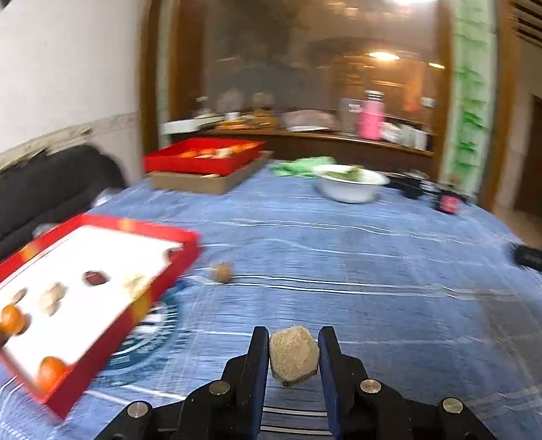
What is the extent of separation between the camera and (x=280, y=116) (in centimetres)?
114.9

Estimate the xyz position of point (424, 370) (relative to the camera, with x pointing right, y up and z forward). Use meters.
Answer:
(0.124, -0.116, 0.165)

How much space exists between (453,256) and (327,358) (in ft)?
1.16

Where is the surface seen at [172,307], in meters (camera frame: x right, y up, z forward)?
(-0.098, -0.082, 0.242)

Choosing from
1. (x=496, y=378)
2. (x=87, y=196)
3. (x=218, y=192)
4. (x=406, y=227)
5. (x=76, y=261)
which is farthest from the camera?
(x=87, y=196)

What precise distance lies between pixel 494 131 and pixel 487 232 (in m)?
0.67

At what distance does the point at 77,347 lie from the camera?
0.576 feet

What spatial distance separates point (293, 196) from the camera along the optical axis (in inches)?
21.49

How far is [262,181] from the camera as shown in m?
0.64

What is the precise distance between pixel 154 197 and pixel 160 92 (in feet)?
3.84

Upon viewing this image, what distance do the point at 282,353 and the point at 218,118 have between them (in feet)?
4.19

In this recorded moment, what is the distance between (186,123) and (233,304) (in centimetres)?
110.7

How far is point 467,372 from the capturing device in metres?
0.15

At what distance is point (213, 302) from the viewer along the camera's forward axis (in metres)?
0.25

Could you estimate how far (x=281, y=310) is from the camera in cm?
24.0

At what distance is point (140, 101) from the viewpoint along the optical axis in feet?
4.30

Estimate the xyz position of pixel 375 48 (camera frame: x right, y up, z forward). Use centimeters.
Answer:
(41.2, 74.9, 91.5)

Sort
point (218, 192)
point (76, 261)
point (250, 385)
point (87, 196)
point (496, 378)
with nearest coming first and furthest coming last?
point (250, 385) < point (496, 378) < point (76, 261) < point (218, 192) < point (87, 196)

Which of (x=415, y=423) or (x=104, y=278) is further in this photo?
(x=104, y=278)

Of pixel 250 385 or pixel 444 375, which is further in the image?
pixel 444 375

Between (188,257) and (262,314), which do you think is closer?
(262,314)

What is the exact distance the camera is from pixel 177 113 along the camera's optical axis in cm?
127.1

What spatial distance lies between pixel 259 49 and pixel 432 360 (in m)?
1.38
